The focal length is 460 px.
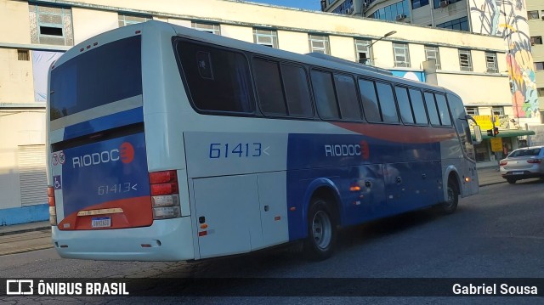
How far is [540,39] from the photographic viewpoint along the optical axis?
5897 cm

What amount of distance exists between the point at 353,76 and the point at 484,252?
12.5ft

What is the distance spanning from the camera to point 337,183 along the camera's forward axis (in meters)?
7.71

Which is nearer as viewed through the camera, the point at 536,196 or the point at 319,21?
the point at 536,196

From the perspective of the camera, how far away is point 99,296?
5.84m

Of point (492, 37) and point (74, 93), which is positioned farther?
point (492, 37)

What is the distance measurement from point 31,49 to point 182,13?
26.3 ft

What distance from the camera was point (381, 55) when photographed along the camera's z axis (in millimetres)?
33750

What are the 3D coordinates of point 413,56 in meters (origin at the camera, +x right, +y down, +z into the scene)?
(11.07, -7.51, 35.84)

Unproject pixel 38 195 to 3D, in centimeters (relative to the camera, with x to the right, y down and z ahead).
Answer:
(-1050, 195, 2061)

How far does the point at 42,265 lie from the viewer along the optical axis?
8305 mm

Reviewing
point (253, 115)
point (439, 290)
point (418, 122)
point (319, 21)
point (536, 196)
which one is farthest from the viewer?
point (319, 21)

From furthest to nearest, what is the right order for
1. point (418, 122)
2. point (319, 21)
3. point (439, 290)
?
point (319, 21)
point (418, 122)
point (439, 290)

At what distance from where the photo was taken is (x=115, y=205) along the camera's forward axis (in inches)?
213

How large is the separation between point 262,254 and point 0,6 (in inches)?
724

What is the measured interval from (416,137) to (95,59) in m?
7.22

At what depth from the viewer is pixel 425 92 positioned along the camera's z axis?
11.2 meters

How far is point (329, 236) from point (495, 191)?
40.2ft

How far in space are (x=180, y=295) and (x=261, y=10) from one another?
24.7 metres

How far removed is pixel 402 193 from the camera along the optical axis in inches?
381

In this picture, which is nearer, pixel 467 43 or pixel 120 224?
pixel 120 224

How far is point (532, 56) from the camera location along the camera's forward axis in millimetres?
54469

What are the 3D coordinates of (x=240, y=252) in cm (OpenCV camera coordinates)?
(-38, 124, 568)
